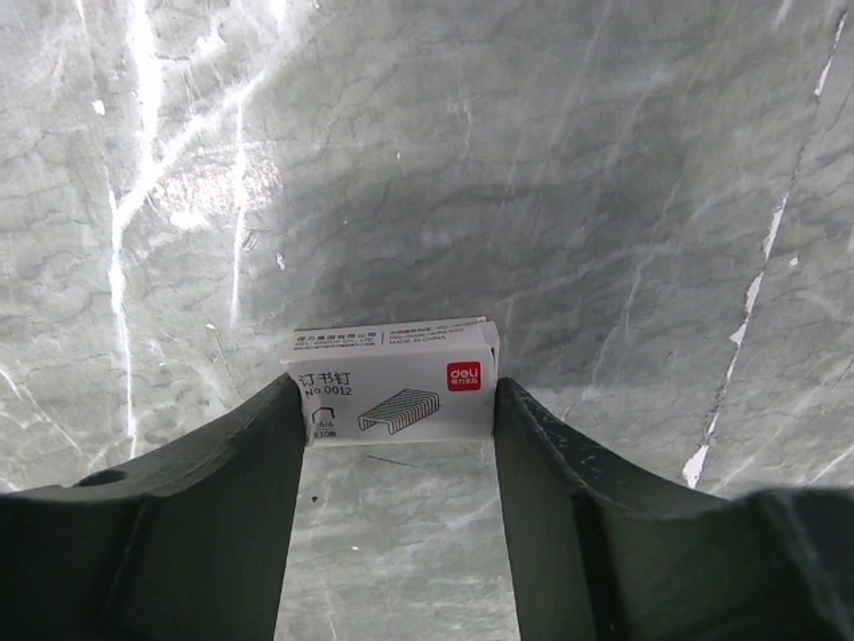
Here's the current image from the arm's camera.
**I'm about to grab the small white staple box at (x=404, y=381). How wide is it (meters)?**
0.03m

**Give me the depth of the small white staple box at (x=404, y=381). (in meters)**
0.13m

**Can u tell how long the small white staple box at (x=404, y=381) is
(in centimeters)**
5cm

